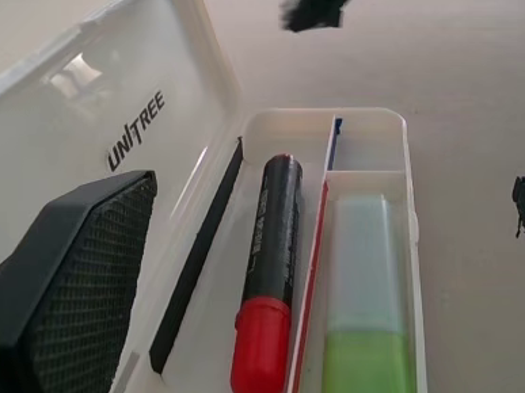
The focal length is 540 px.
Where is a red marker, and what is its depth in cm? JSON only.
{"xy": [269, 279], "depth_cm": 18.4}
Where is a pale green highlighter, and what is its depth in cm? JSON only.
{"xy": [368, 373], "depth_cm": 15.5}
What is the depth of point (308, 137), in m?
0.281
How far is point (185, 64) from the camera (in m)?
0.242
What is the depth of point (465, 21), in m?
0.417
